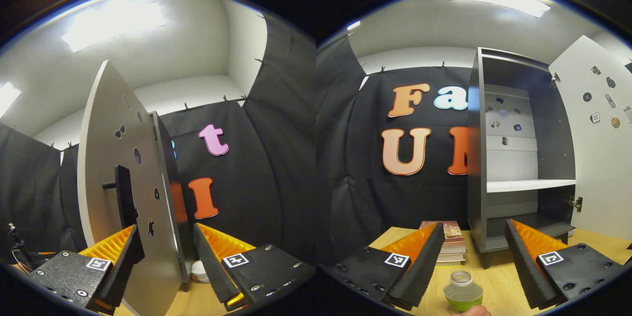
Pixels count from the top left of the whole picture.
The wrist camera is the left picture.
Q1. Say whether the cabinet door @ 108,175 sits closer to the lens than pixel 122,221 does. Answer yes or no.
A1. No.

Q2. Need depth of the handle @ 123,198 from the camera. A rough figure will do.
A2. Roughly 17 centimeters.

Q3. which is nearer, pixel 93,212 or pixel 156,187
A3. Pixel 93,212, by the look of it.

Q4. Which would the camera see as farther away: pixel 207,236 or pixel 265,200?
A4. Pixel 265,200, I'd say.

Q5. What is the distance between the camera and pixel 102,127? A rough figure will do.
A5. Roughly 20 centimeters.

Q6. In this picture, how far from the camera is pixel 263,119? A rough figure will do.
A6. That's 71 centimeters.

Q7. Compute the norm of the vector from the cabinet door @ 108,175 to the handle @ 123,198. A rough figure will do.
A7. Around 4 centimeters, point to point.

